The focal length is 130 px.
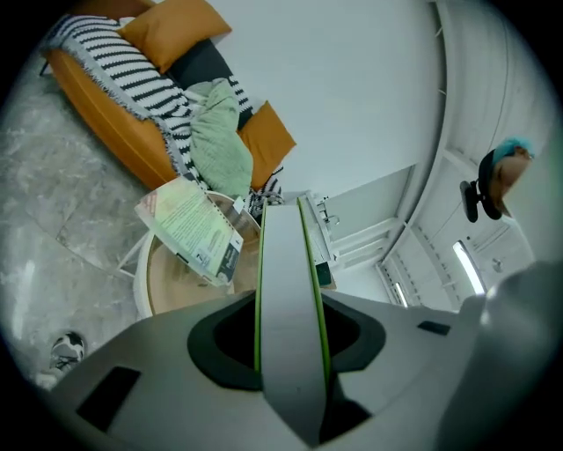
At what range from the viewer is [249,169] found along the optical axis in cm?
61.7

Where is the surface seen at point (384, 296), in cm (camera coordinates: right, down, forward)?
(369.6, 269.4, 384.2)

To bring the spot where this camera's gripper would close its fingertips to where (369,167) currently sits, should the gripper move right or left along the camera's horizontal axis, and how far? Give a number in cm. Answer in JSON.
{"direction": "right", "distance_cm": 96.9}

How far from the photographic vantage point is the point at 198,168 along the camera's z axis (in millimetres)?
446

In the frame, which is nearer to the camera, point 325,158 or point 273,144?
point 273,144

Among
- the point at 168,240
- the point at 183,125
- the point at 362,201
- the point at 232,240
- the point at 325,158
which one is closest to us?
the point at 168,240

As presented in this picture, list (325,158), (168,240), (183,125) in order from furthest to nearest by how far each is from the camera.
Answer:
(325,158) → (183,125) → (168,240)

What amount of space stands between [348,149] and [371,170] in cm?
46.8

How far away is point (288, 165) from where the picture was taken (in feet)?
3.83

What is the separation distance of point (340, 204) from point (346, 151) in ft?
3.18

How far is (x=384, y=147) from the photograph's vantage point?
3.672 feet

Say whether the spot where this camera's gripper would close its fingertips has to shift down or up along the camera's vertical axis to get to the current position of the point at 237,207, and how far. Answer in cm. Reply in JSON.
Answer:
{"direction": "up", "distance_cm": 11.8}

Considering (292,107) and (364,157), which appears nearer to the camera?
(292,107)

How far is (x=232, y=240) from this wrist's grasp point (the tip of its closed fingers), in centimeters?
29.0

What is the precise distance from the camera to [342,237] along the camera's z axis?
9.189 ft

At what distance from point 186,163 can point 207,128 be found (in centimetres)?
16.5

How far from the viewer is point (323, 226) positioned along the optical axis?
113.8cm

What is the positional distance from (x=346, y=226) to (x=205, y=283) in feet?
8.35

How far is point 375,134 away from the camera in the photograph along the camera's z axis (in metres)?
1.00

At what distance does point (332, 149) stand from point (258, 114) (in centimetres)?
73.0

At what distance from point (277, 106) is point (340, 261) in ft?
12.56

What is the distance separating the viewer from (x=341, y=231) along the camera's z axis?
257.9cm

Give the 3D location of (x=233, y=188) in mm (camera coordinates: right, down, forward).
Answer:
(-213, -148, 529)

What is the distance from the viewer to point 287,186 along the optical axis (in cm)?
134.4

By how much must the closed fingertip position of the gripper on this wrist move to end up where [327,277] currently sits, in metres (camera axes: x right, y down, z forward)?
(0.736, 0.886, 2.021)

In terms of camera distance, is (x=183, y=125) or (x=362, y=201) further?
(x=362, y=201)

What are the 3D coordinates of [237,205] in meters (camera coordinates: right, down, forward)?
(-0.189, -0.072, 0.524)
